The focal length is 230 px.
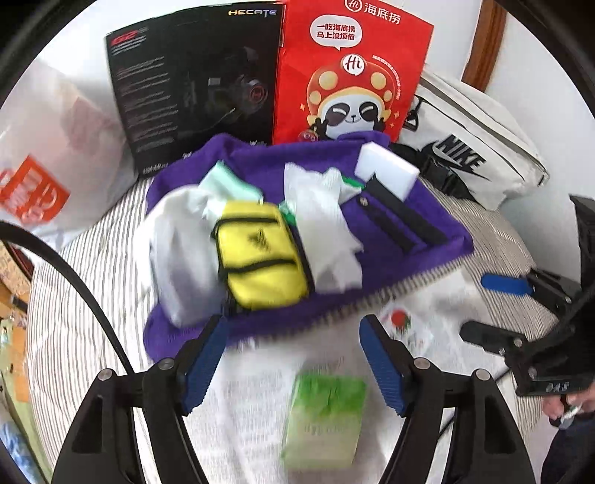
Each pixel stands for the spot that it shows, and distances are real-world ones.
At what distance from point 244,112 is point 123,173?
7.52 inches

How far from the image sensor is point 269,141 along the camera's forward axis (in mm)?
308

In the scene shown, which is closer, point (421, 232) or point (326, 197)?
point (326, 197)

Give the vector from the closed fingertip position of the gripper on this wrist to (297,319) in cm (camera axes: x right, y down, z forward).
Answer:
(0.3, 1.2, 4.2)

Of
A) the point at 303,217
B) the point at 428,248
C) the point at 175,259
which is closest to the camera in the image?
the point at 175,259

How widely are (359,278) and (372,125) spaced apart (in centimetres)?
29.1

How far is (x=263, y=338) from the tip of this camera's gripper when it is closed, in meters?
0.065

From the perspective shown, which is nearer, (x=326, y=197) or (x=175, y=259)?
(x=175, y=259)

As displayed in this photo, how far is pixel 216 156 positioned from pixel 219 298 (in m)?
0.170

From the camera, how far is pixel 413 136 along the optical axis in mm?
330

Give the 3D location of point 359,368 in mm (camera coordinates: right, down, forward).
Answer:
(56, 94, 173)

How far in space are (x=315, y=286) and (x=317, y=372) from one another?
71 millimetres

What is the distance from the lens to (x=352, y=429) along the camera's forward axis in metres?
0.124

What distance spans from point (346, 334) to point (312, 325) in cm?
3.2

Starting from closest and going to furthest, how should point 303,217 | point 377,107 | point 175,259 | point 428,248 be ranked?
point 175,259 → point 303,217 → point 428,248 → point 377,107

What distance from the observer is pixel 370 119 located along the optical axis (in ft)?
0.992

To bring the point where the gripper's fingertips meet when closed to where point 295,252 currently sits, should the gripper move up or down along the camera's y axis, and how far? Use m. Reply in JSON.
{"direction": "up", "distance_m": 0.040}

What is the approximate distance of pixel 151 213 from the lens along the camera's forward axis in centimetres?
17.3

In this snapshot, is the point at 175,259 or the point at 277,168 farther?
the point at 277,168

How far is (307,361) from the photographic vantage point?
0.174 metres

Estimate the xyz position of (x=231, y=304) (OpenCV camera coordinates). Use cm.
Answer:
(-4.5, 3.3, 16.0)

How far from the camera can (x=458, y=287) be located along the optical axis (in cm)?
22.2

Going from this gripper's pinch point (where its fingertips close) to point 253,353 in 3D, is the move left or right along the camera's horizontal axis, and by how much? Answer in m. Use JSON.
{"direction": "left", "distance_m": 0.033}

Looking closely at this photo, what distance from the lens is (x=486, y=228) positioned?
0.302 meters

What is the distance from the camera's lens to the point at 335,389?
14.2cm

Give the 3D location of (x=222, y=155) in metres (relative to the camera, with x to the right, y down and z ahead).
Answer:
(-0.085, -0.123, 0.245)

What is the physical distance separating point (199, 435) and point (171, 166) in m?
0.287
